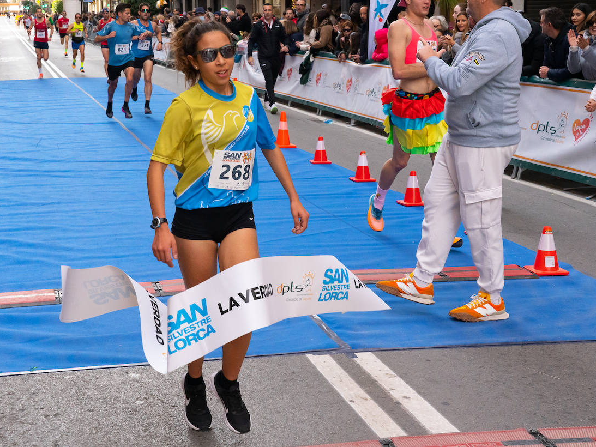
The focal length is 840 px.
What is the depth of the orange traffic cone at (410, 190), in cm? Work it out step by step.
Edges: (410, 170), (410, 206)
Actual size ≈ 36.0 cm
Size in the image = 206 - 170 = 36 px
Distance = focal length · actual size / size in the image = 840 · 36.0 / 36 = 840.0 cm
